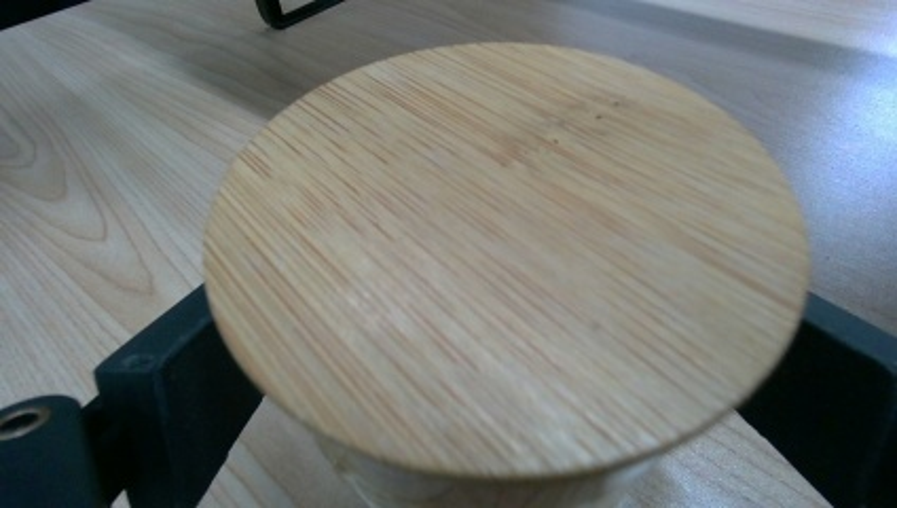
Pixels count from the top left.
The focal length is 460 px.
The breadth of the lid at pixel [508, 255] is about 7.7 cm.
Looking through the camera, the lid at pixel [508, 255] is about 5.9 cm away.
